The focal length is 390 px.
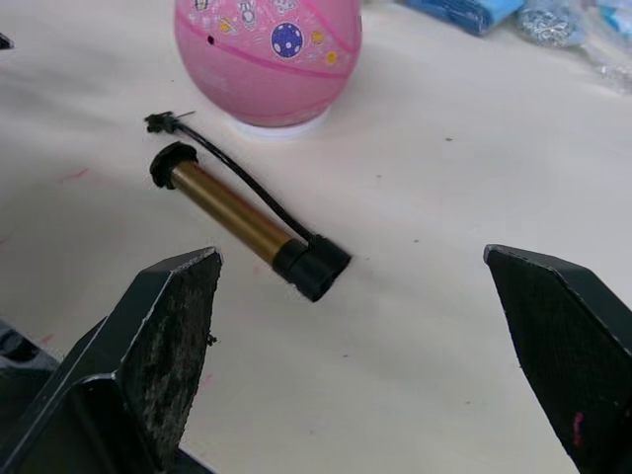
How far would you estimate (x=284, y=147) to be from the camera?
15.13 inches

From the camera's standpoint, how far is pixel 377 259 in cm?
30.2

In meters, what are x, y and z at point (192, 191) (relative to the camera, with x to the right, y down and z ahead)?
(-0.106, -0.034, 0.323)

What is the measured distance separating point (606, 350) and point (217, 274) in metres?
0.084

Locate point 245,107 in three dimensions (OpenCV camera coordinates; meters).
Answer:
(-0.065, -0.109, 0.338)

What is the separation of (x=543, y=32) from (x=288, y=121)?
381 mm

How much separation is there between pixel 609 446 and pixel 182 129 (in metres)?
0.396

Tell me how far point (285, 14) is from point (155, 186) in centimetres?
18.5

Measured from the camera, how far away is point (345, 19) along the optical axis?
0.324m

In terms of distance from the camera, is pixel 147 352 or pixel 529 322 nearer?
pixel 147 352

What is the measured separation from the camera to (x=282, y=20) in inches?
11.68

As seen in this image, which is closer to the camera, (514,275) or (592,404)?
(592,404)

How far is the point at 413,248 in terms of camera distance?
305 mm

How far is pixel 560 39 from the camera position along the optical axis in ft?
1.608

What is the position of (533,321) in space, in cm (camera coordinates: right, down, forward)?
(4.5, 1.9, 8.1)

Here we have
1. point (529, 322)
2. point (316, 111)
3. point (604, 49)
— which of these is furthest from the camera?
point (604, 49)

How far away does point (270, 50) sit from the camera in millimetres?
303

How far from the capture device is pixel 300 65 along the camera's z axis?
1.034 feet

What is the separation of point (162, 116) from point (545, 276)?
39.5cm

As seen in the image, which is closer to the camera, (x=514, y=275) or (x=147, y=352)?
(x=147, y=352)

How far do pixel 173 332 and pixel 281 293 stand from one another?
0.217 metres

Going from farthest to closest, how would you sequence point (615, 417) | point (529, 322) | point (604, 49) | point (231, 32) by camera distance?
point (604, 49) > point (231, 32) > point (529, 322) > point (615, 417)

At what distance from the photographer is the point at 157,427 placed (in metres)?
0.065
